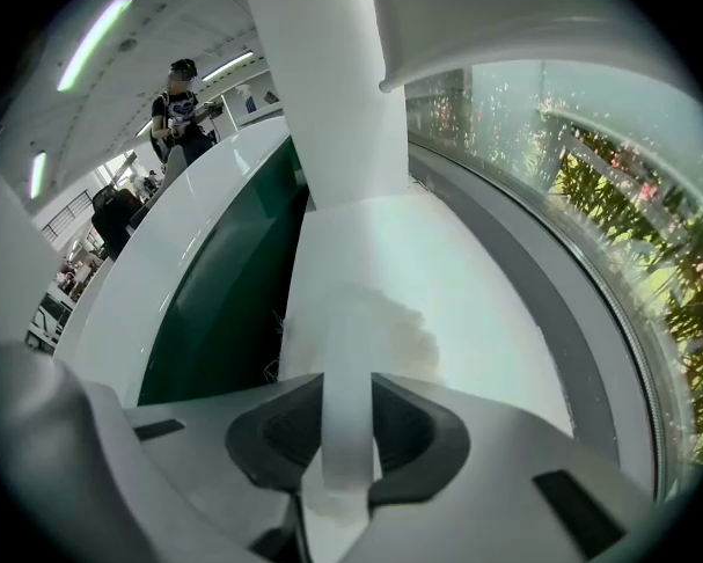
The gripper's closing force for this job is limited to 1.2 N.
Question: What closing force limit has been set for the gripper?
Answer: The closing force limit is 1.2 N.

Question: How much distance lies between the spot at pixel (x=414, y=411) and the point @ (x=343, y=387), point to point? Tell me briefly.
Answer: Best guess: 86 mm.

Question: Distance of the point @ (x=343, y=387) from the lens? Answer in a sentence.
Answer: I'd say 132 mm.

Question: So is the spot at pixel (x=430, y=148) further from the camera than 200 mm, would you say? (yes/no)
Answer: Yes

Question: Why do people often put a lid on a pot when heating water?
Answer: A lid keeps heat in, so the water boils sooner.

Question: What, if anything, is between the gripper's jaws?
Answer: A plain white, flat strip-like piece is between the dark jaws.

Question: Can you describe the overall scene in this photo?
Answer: This is a wide-angle view of a bright indoor space with white surfaces and strip lights on the ceiling. A window on the right looks out on green plants with some pink or red flowers. A person in a dark top and a cap is in the background on the left.

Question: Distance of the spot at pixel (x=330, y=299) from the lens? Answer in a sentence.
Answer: It's about 199 mm away.

